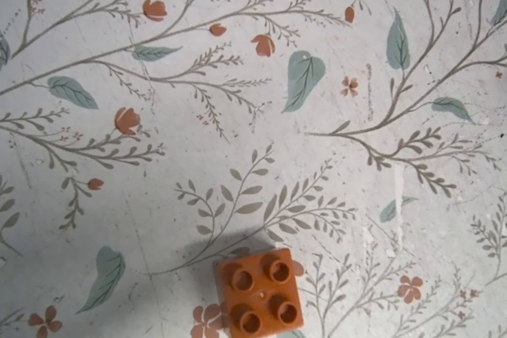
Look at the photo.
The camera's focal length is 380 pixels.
depth of the orange brick
(Unit: centimeters) Use a full sentence.
From where the picture was taken, the orange brick is about 15.8 cm away.
How much is the width of the orange brick, in centimeters? Use a full sentence.
Side to side, the width of the orange brick is about 3.4 cm.
